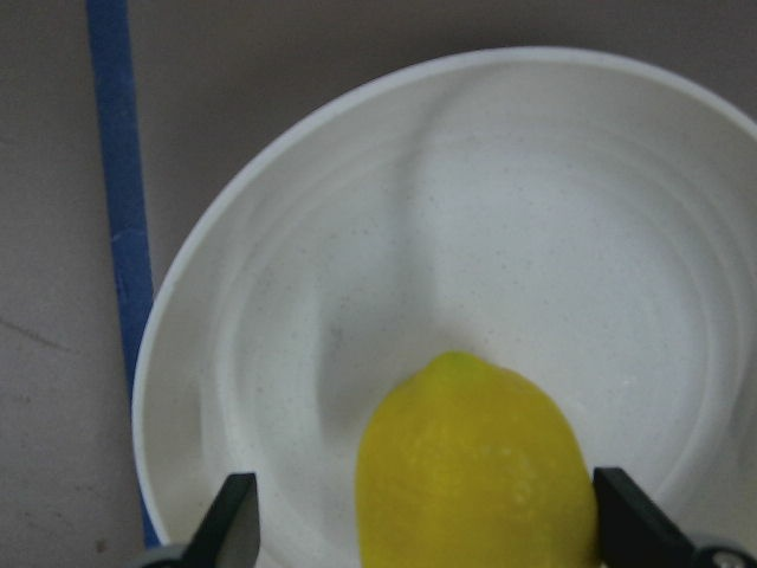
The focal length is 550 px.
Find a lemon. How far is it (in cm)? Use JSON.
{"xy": [473, 473], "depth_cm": 12.4}
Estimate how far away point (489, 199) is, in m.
0.154
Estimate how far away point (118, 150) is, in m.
0.145
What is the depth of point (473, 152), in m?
0.148
